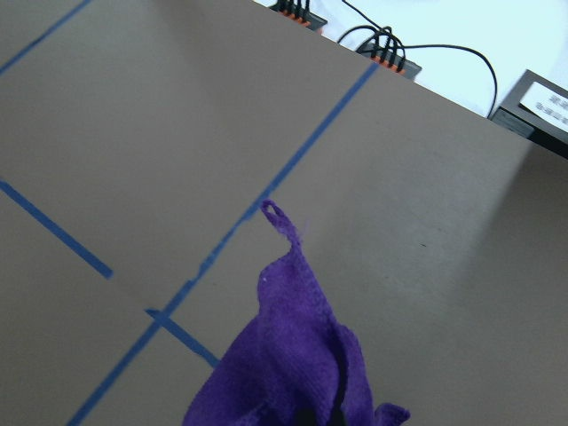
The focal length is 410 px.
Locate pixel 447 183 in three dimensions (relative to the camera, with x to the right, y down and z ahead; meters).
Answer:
(0.180, -0.031, 0.454)

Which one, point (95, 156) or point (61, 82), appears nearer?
point (95, 156)

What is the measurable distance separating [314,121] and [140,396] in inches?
13.61

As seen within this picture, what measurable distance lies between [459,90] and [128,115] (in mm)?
479

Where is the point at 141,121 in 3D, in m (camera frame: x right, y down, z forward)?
(-0.176, -0.111, 0.502)

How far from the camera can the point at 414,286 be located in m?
0.408

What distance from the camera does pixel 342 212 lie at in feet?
1.456

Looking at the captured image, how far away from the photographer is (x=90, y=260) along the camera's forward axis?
431 mm

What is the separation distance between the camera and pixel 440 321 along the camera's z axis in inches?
15.49

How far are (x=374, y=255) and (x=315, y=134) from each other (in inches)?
6.31

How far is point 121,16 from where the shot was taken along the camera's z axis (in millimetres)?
578

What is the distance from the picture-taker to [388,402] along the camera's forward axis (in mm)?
365

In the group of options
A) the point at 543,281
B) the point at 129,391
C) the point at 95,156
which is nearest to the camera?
the point at 129,391

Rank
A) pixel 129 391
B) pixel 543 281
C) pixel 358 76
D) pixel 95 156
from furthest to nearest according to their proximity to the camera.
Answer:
pixel 358 76 > pixel 95 156 > pixel 543 281 > pixel 129 391

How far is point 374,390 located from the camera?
37.0 centimetres

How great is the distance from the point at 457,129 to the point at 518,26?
0.344m

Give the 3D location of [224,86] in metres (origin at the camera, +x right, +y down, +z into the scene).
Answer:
(-0.077, -0.159, 0.520)

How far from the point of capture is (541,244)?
42.1 centimetres

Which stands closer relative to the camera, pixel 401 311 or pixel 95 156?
pixel 401 311

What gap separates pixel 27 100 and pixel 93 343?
329 mm

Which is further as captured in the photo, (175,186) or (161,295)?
(175,186)

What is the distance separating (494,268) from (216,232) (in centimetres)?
28.7

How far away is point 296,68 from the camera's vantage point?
1.735 ft
